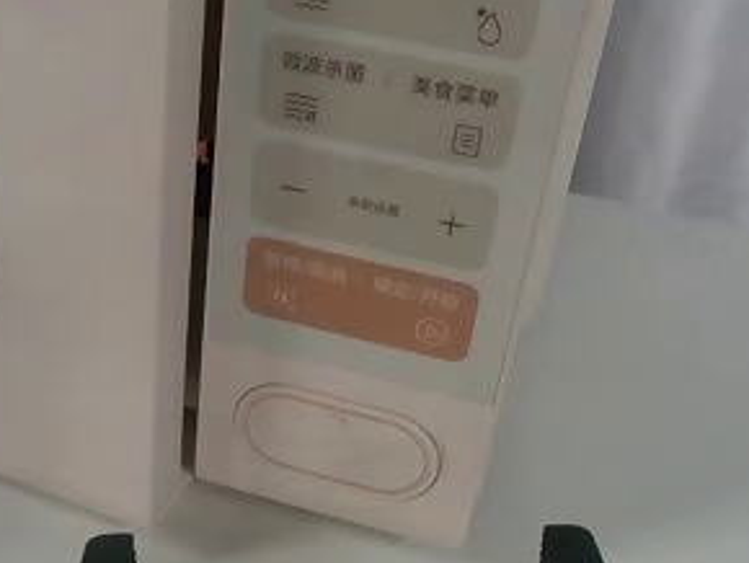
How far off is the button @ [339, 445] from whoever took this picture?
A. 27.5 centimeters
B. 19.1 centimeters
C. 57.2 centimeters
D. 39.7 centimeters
A.

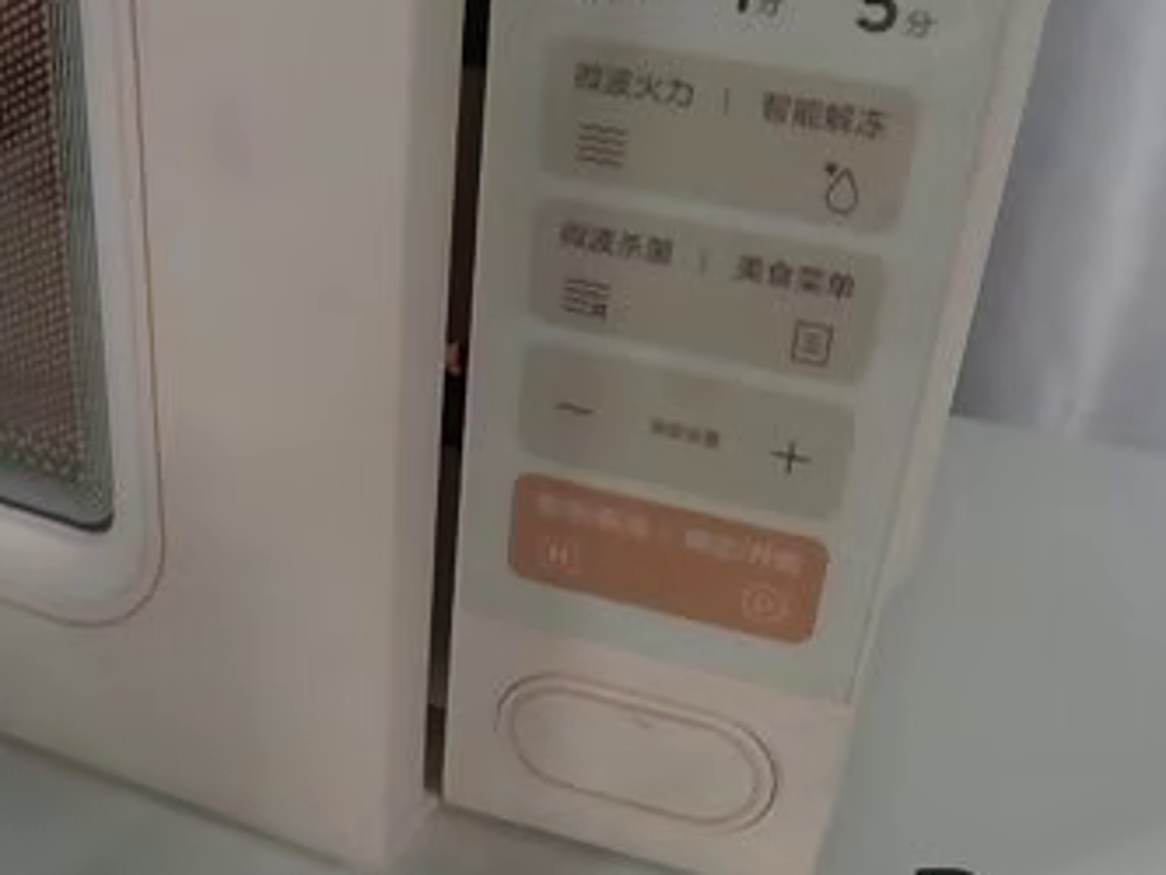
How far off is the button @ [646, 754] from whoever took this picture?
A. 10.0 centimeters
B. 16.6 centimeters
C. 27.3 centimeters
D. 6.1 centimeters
C.

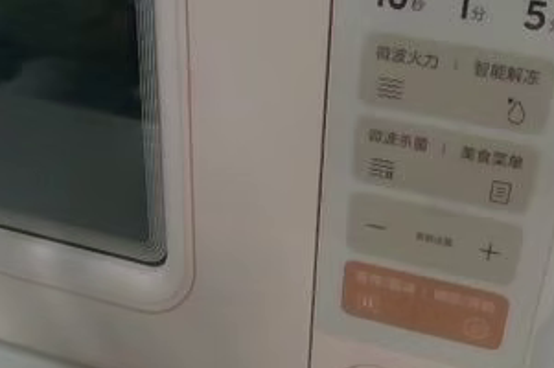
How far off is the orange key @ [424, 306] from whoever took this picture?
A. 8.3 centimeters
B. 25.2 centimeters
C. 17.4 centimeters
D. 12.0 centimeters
B.

